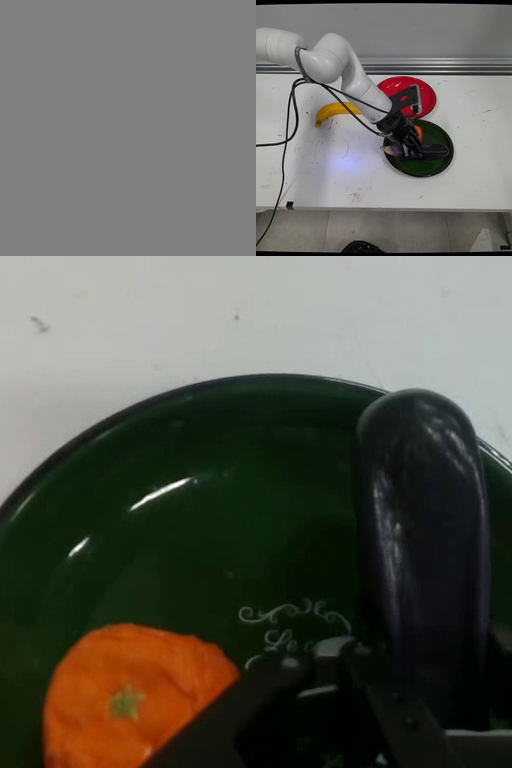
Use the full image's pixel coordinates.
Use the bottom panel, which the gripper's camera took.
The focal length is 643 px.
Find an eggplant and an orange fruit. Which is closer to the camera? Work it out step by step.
Eggplant: at (422, 545), depth ≈ 15.6 cm
Orange fruit: at (134, 693), depth ≈ 18.5 cm
Depths: 15.6 < 18.5
Closer: eggplant
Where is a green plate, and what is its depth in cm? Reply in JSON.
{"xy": [141, 534], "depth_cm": 24.4}
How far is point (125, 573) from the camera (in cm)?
24.0
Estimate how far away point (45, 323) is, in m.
0.281
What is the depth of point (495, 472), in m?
0.230
